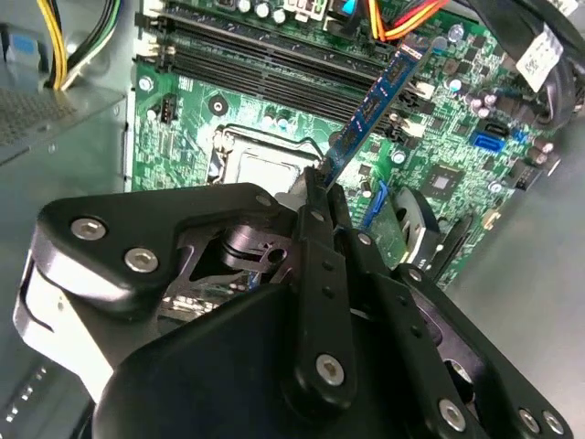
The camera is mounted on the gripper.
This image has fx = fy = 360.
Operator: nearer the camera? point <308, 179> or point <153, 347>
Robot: point <153, 347>
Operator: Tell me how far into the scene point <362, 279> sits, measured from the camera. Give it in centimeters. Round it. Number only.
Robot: 11
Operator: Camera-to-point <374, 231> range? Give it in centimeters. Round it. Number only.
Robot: 23
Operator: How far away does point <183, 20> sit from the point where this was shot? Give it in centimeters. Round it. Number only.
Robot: 17
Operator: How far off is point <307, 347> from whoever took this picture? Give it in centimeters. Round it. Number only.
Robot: 7
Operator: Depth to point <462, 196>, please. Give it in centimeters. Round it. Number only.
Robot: 24
